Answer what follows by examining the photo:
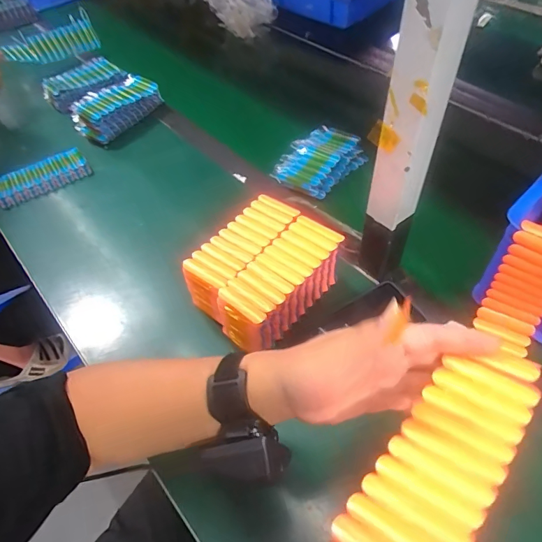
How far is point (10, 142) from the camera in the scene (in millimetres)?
860

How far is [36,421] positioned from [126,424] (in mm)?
74

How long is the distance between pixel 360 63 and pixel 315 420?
1.002m

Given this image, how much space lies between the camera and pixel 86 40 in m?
0.992

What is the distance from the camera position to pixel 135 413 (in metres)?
0.384

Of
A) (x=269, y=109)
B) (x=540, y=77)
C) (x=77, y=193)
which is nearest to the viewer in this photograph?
(x=77, y=193)

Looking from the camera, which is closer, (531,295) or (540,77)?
(531,295)

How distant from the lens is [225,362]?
356 mm

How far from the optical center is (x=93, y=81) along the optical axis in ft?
2.968

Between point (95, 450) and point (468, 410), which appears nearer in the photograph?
point (468, 410)

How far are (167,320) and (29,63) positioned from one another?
2.053ft

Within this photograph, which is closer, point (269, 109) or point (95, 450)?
point (95, 450)

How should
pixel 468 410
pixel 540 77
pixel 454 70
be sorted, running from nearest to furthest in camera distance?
pixel 468 410 < pixel 454 70 < pixel 540 77

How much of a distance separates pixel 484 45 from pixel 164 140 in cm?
79.3

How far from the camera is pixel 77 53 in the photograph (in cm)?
101.6

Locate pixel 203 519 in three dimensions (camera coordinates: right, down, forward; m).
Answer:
(-0.065, 0.239, 0.408)

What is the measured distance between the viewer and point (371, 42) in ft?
3.408

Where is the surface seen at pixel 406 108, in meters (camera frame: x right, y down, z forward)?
(0.125, -0.150, 0.392)

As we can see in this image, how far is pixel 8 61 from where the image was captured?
2.911 ft

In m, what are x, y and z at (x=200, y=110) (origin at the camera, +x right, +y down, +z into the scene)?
(-0.210, -0.477, 1.261)

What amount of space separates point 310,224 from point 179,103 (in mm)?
882

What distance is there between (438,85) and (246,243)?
0.260 m

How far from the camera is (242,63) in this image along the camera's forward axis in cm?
113.2
